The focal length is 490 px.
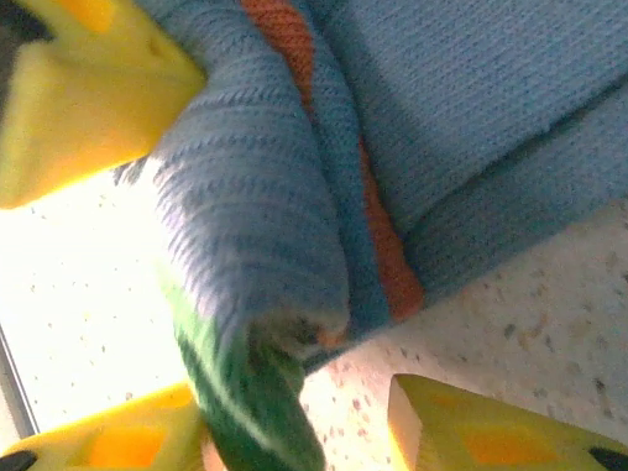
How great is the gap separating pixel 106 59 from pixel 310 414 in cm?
9.6

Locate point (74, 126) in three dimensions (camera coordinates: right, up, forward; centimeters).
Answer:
(-3.5, 1.6, 6.9)

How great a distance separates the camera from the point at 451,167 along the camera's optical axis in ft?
0.298

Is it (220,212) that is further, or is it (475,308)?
(475,308)

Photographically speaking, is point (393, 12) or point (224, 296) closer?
point (224, 296)

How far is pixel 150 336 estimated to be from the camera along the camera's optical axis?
153mm

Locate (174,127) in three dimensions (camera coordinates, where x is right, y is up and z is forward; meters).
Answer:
(-0.023, 0.018, 0.080)

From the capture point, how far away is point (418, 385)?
8.5cm

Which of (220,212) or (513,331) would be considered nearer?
(220,212)

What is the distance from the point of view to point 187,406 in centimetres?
7.7

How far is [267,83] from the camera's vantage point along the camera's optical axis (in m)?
0.080

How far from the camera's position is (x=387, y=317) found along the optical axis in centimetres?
9.4

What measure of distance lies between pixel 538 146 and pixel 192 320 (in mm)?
67

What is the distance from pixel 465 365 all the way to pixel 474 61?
6.1 centimetres

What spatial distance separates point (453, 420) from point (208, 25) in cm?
7.5

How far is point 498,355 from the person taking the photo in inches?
3.86

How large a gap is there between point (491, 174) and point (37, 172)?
7.8 centimetres

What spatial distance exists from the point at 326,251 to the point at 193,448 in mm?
34

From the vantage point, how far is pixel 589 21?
80mm

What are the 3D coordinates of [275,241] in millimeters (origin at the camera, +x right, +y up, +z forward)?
(-6, -1, 71)

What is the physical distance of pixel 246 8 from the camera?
0.287 feet
